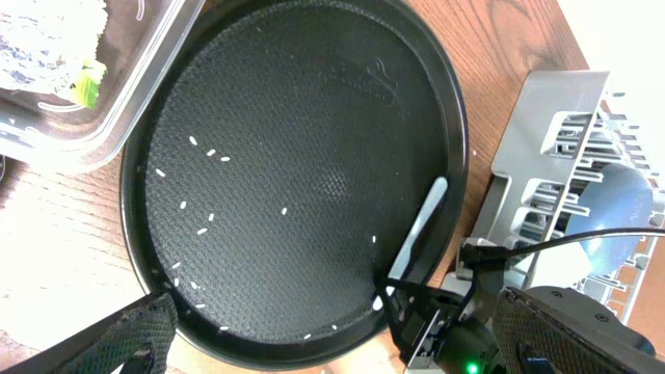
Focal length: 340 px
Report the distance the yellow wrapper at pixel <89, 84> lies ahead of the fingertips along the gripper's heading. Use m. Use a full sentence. In the gripper's forward direction, the gap from the tips to the yellow wrapper at pixel <89, 84> measures 0.119 metres.
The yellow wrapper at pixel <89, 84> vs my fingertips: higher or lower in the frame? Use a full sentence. The yellow wrapper at pixel <89, 84> is higher in the frame.
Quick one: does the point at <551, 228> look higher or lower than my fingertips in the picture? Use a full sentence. The point at <551, 228> is higher in the picture.
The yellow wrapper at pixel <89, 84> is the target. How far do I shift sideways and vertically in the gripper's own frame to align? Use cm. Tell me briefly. Go 13.5 centimetres to the left and 4.2 centimetres up.
